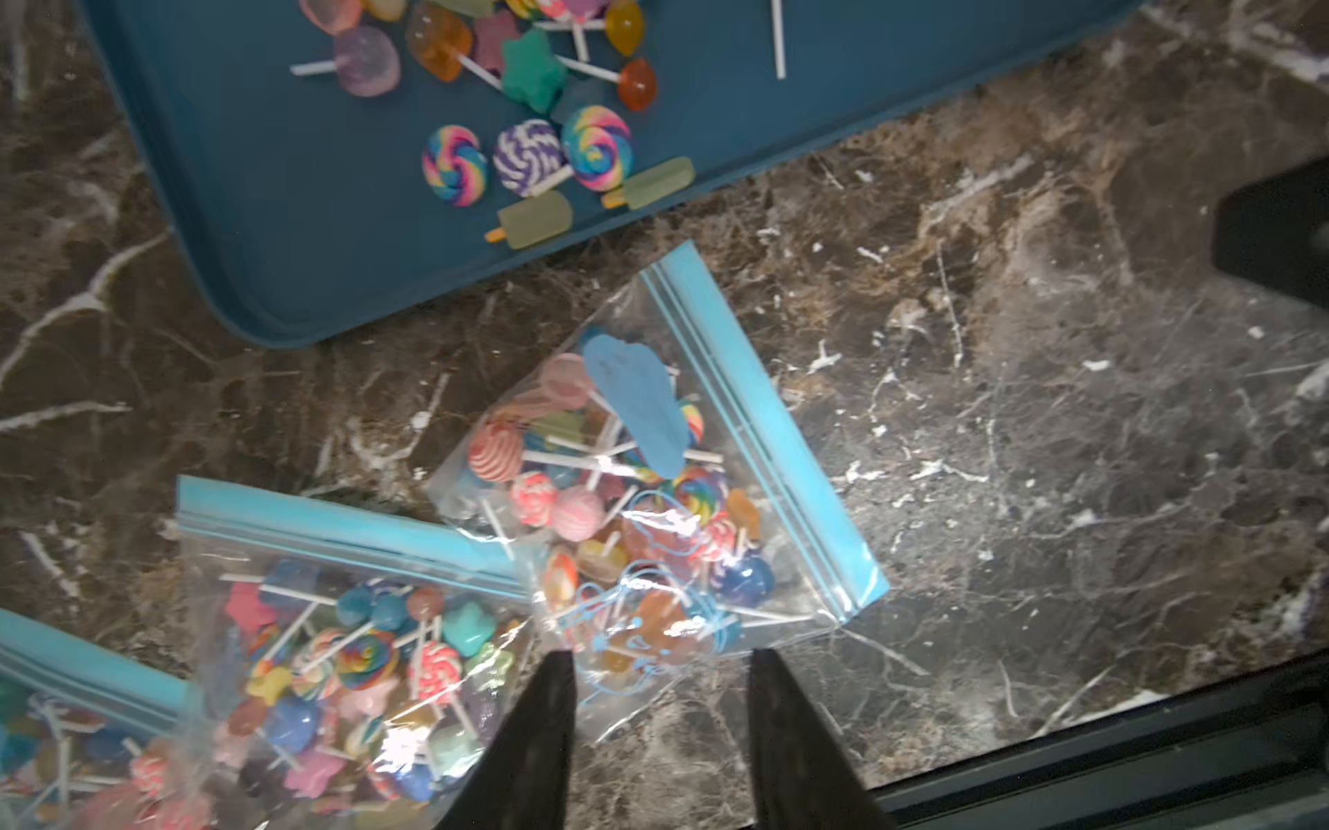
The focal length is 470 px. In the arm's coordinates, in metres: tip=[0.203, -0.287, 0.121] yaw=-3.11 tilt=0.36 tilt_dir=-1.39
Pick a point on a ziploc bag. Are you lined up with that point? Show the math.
Ziploc bag: pixel (644, 479)
Where the gripper would land: (670, 526)
Offset right in the picture ≈ -0.010 m
Offset up in the picture ≈ 0.017 m
Picture right, in the arm's axes = (cos(yaw), sin(yaw)) = (cos(-3.11), sin(-3.11)) = (-1.000, -0.032)
Picture up, in the arm's axes = (-sin(yaw), cos(yaw)) = (0.032, -1.000)
Move = offset right × picture right + offset up × picture up = -0.010 × (-1.000, -0.032) + 0.017 × (0.032, -1.000) = (0.011, -0.017) m
Target = tip + move = (0.203, -0.287) + (0.011, -0.017) = (0.214, -0.304) m
Distance to move = √(0.011² + (-0.017)²) = 0.02025 m
Lined up (within 0.02 m)? 0.02025 ≥ 0.02, so no
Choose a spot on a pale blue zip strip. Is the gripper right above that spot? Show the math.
Pale blue zip strip: pixel (680, 274)
Where the gripper would land: (670, 526)
Offset right in the picture ≈ 0.004 m
Offset up in the picture ≈ 0.092 m
Picture right, in the arm's axes = (cos(yaw), sin(yaw)) = (cos(-3.11), sin(-3.11)) = (-1.000, -0.032)
Picture up, in the arm's axes = (-sin(yaw), cos(yaw)) = (0.032, -1.000)
Move = offset right × picture right + offset up × picture up = 0.004 × (-1.000, -0.032) + 0.092 × (0.032, -1.000) = (-0.001, -0.092) m
Target = tip + move = (0.203, -0.287) + (-0.001, -0.092) = (0.202, -0.379) m
Distance to move = √((-0.001)² + (-0.092)²) = 0.092 m
Lined up (within 0.02 m)? 0.092 ≥ 0.02, so no
